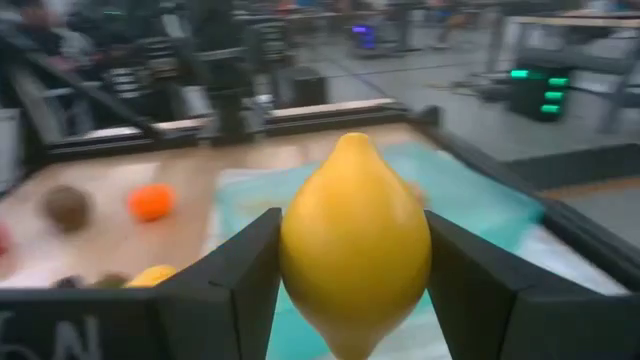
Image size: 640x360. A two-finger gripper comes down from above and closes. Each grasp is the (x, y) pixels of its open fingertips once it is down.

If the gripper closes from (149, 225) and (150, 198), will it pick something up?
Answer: Yes

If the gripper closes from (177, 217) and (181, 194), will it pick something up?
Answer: No

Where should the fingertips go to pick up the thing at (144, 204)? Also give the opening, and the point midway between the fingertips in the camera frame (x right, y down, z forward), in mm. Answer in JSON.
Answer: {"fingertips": [[127, 219], [180, 199]], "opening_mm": 68, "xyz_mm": [-217, 43, 426]}

